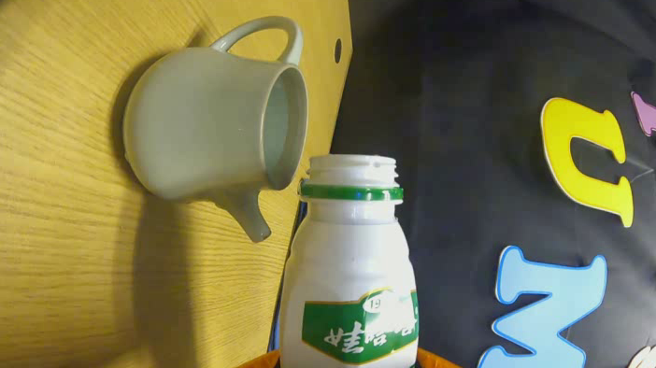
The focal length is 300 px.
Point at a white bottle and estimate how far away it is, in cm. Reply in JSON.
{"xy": [349, 296], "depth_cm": 9.2}
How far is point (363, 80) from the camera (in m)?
0.542
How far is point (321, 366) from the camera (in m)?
0.094
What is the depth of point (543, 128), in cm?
50.4
